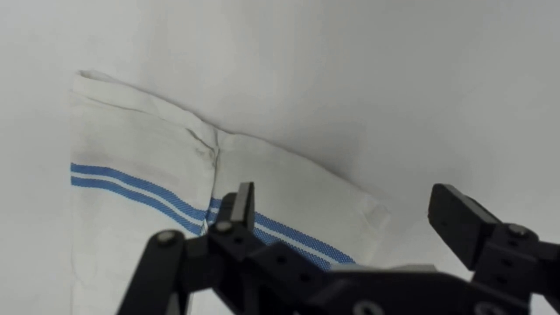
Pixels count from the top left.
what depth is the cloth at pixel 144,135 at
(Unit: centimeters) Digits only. 26.8
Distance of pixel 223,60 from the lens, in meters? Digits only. 0.230
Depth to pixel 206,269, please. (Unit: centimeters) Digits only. 11.1
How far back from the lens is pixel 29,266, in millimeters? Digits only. 373
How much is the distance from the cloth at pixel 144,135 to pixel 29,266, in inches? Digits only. 9.9
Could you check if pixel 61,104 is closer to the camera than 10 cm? no
